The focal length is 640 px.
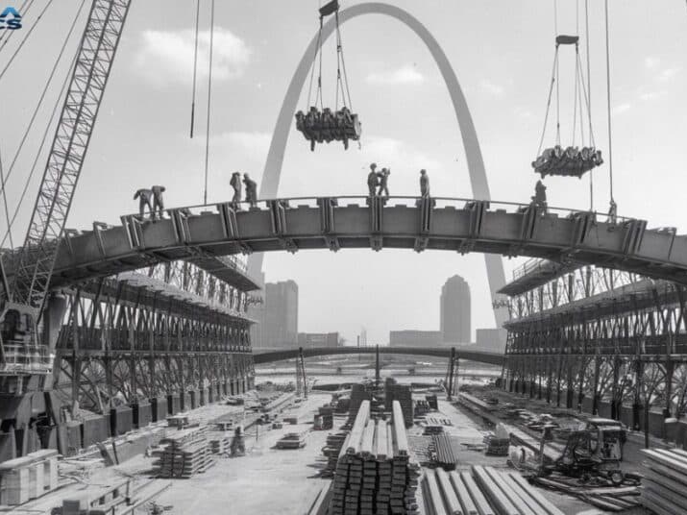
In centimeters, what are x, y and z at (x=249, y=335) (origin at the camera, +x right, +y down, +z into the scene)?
(-1058, 887, 7307)

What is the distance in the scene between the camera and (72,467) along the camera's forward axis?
23.3 meters

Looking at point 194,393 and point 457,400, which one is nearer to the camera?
point 194,393

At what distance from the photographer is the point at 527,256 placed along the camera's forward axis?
22.2m

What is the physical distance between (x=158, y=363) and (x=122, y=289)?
11.2 metres

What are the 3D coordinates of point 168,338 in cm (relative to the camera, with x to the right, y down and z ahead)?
(-1197, 559, 4472)

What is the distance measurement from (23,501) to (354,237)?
12.2 m

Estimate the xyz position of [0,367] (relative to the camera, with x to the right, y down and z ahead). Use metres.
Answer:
(-11.83, 3.81, 22.87)

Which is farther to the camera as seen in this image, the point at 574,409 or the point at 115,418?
the point at 574,409

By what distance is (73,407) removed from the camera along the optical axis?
1236 inches

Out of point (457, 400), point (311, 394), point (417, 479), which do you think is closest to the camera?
point (417, 479)

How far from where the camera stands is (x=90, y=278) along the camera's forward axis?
25.5 meters

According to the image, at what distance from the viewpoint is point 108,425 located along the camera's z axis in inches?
1269

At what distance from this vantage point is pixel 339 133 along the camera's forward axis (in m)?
26.9

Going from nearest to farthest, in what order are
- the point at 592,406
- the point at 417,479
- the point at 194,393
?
the point at 417,479
the point at 592,406
the point at 194,393

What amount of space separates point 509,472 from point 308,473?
726 cm

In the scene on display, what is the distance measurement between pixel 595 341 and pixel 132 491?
34598mm

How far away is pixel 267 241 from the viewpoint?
21877 mm

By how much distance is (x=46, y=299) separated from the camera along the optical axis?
26478mm

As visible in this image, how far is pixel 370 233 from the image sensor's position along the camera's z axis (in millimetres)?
21016

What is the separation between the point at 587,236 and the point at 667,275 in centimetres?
423

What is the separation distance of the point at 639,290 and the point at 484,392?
3538cm

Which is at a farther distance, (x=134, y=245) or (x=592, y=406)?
(x=592, y=406)
